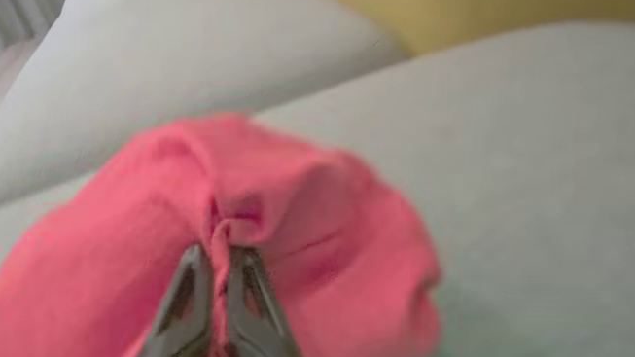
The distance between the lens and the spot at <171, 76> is 554 mm.
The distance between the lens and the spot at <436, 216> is 229 mm.
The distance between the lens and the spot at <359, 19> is 612 mm.
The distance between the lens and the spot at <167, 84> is 547 mm.
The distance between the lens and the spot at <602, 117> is 281 mm.
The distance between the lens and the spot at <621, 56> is 345 mm.
